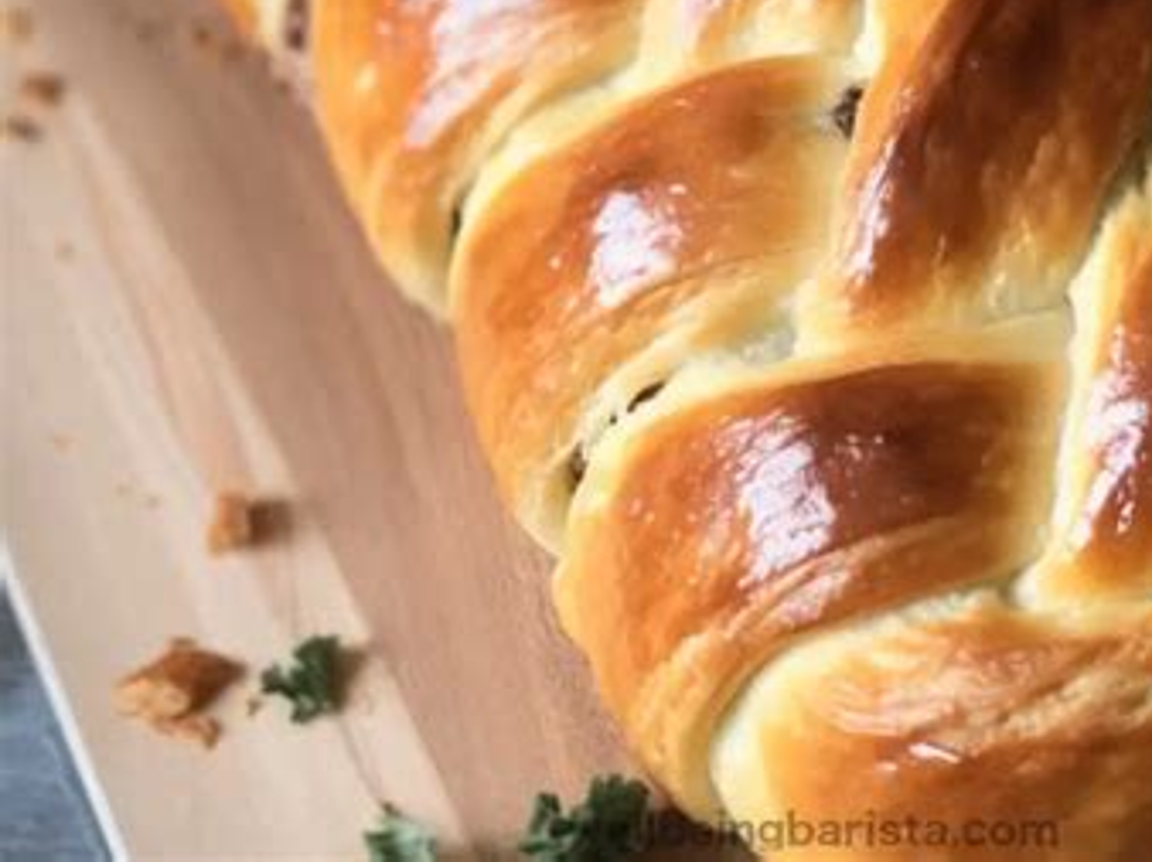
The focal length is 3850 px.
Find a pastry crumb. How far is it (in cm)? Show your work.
Location: (178, 693)
Endpoints: (117, 710), (240, 669)
Apparent span = √((240 − 117)² + (710 − 669)²) = 130 px
True span ≈ 1.7 cm
Depth = focal length × true span / apparent span = 3850 × 1.7 / 130 = 50.3 cm
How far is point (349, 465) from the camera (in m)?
0.530
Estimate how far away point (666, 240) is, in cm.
45.1
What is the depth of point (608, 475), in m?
0.455
